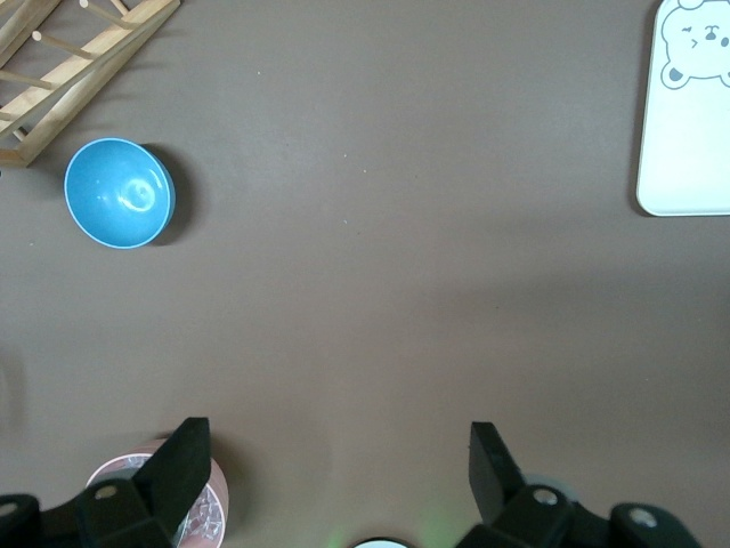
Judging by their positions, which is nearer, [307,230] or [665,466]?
[307,230]

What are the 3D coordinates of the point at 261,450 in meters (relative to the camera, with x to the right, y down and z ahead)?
(-0.162, 0.260, 0.669)

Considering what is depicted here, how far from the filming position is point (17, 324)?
2.100 feet

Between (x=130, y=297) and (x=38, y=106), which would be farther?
(x=130, y=297)

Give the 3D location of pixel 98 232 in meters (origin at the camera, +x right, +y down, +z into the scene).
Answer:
(-0.347, -0.060, 0.563)

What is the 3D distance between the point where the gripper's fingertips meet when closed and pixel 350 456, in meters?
0.541

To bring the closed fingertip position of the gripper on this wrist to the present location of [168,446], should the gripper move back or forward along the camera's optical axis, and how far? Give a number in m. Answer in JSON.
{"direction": "back", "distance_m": 0.036}

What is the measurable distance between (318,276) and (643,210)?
1.441 feet

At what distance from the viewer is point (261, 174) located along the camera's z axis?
0.583m

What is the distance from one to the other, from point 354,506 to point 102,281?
50.2 cm

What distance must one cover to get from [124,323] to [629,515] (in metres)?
0.675

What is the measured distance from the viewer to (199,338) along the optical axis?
63.4cm

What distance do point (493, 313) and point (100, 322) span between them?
0.560m

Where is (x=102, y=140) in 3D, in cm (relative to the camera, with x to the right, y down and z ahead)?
(-32.0, -16.6, 52.7)

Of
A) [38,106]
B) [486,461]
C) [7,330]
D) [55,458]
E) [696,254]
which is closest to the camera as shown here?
[486,461]

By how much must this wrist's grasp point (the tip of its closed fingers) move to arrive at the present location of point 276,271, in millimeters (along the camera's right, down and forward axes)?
(-116, -73, 446)

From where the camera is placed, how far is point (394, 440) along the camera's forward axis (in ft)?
2.155

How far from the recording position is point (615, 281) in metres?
0.596

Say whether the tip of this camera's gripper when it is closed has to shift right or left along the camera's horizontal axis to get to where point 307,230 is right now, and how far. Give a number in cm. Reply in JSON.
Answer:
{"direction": "left", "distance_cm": 7.2}

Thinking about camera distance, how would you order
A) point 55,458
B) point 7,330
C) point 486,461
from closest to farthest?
1. point 486,461
2. point 7,330
3. point 55,458

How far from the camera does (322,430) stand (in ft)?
2.159

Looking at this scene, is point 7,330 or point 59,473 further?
point 59,473

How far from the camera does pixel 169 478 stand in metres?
0.121

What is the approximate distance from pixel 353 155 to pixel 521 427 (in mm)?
455

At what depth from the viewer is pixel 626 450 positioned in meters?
0.647

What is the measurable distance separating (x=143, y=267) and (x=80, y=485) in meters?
0.379

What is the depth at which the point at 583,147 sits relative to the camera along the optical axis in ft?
1.842
